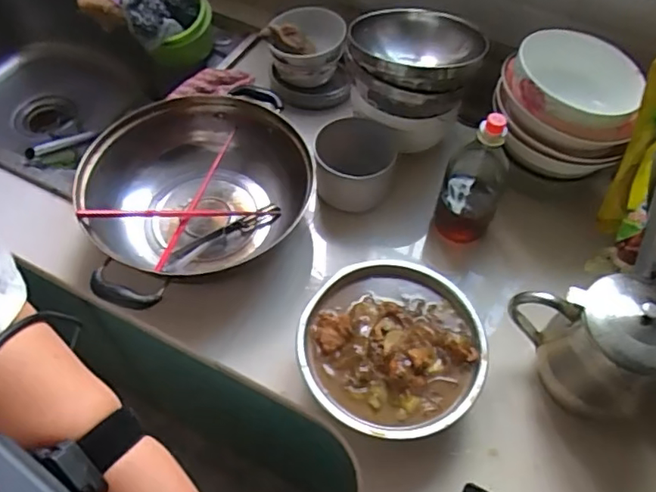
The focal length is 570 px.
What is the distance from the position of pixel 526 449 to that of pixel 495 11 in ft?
1.896

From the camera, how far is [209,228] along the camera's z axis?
719mm

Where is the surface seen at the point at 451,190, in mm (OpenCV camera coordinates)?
(144, -65, 652)

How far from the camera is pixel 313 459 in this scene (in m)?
1.021

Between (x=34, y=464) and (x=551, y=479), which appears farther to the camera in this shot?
(x=551, y=479)

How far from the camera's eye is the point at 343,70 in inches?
35.48

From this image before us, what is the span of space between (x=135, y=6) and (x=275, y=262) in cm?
43.2

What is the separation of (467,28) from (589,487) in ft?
1.824

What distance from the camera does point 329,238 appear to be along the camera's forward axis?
765 millimetres

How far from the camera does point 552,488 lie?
1.866 feet

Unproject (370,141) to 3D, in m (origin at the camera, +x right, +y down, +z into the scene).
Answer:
(0.058, -0.143, 0.759)

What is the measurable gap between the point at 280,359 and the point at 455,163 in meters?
0.306

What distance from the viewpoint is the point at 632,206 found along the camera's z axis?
2.093ft

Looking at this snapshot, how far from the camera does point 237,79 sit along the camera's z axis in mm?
828

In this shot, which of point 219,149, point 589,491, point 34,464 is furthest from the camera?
point 219,149

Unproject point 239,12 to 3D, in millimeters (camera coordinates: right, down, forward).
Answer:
(-152, -404, 969)

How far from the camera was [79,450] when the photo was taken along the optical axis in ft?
0.962

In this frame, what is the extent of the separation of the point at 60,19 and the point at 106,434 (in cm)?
95.9

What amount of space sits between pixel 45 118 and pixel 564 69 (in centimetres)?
89.2

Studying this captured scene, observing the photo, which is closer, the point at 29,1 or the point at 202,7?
the point at 202,7

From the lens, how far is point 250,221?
713 millimetres

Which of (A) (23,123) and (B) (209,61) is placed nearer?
(B) (209,61)

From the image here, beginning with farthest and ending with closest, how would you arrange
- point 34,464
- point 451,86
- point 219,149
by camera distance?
1. point 219,149
2. point 451,86
3. point 34,464
